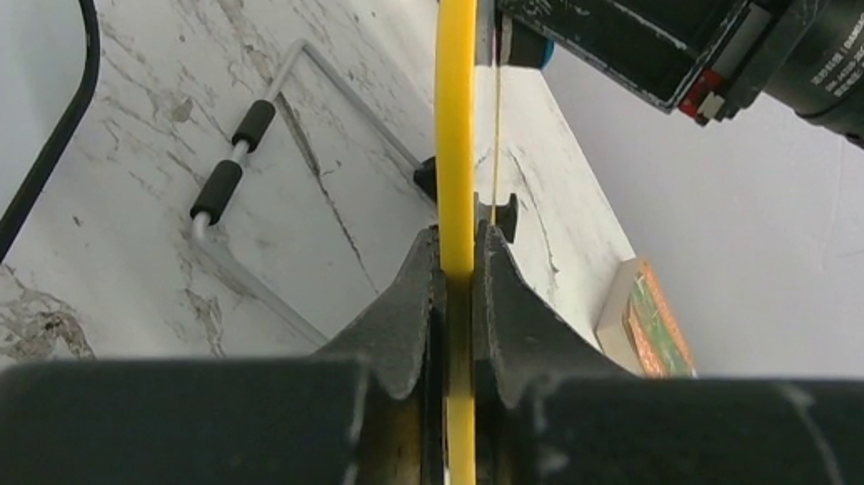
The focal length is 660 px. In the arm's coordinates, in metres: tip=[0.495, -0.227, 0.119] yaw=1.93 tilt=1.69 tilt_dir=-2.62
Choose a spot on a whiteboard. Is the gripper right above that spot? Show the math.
Whiteboard: at (457, 90)
Where the gripper would land: (167, 394)
Offset right in the image ≈ -0.046 m, ignoring height (the point only appears right of the landing spot because of the viewpoint)
Offset up in the image ≈ -0.025 m, ignoring height (the point only appears above the landing spot because of the viewpoint)
Image right, in the arm's axes = (cos(yaw), sin(yaw)) = (cos(1.93), sin(1.93)) = (-0.352, 0.936)
Image up, in the arm's axes = (-sin(yaw), cos(yaw)) = (-0.936, -0.352)
Move = offset right · image right + offset up · image up = -0.046 · (-0.352, 0.936) + (-0.025) · (-0.936, -0.352) = (0.040, -0.034) m
Goal = tip + move = (0.495, -0.227) + (0.040, -0.034) = (0.535, -0.261) m
Distance to move = √(0.040² + (-0.034)²) = 0.052 m
Lined up (within 0.02 m)? 0.052 ≥ 0.02, so no
